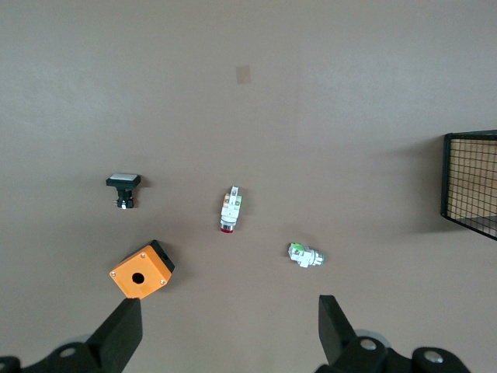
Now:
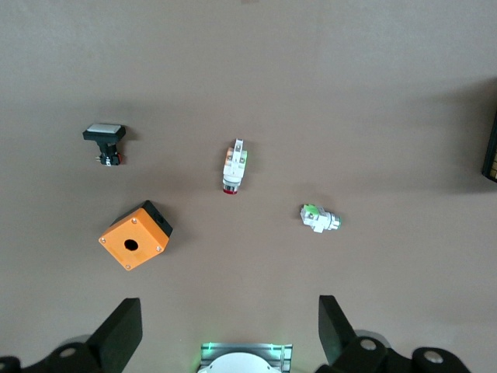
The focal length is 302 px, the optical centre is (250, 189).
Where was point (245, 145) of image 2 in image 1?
[240, 191]
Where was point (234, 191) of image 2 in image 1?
[230, 230]
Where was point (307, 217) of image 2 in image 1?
[294, 253]
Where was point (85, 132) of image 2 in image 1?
[107, 179]
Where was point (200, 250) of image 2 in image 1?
[199, 287]
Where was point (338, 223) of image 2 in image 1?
[321, 259]
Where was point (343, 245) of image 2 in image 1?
[328, 282]
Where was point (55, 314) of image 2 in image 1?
hidden
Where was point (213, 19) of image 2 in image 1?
[215, 94]
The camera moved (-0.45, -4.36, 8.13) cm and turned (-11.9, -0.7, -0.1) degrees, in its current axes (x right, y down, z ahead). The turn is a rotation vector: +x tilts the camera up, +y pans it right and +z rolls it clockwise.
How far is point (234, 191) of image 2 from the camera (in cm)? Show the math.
Same point in image 1: (230, 230)
Lens distortion: small
With the camera's turn undone = (230, 230) rotated by (11.9, 0.7, 0.1) degrees = (234, 167)
Shift in y = 167 - 191 = -24 px
Pixels from centre = 167 - 189 = -22 px
Depth = (focal length · move down - pixels from centre · move ahead) / shift = (302 · (-4.36) - (-22) · 8.13) / (-24) = (-1316.72 - (-178.86)) / (-24) = -1137.86 / (-24) = 47.4 cm
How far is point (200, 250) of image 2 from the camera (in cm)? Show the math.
Same point in image 1: (199, 287)
Lens distortion: small
With the camera's turn undone = (199, 287) rotated by (11.9, 0.7, 0.1) degrees = (205, 221)
Shift in y = 221 - 250 = -29 px
Pixels from centre = 221 - 189 = 32 px
Depth = (focal length · move down - pixels from centre · move ahead) / shift = (302 · (-4.36) - 32 · 8.13) / (-29) = (-1316.72 - 260.16) / (-29) = -1576.88 / (-29) = 54.4 cm
